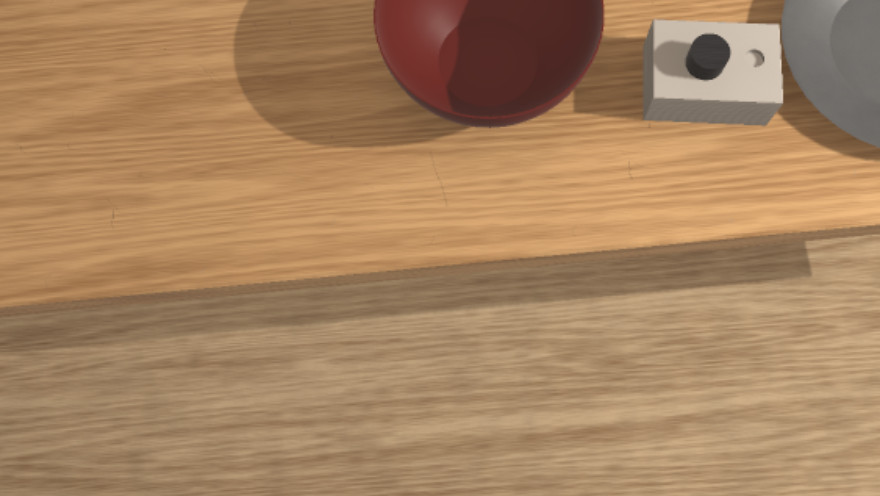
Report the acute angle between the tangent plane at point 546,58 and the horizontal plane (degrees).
44°

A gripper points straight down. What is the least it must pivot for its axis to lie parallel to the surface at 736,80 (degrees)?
90°

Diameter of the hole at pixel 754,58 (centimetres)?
1.2 centimeters

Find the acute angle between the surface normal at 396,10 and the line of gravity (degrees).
66°

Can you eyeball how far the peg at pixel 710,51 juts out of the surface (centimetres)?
1.5 centimeters

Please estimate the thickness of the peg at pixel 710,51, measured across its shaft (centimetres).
2.3 centimeters

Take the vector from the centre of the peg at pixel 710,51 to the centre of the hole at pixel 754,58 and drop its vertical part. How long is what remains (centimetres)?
3.0 centimeters

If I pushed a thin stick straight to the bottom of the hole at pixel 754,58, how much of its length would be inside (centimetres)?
0.4 centimeters

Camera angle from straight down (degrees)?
15°

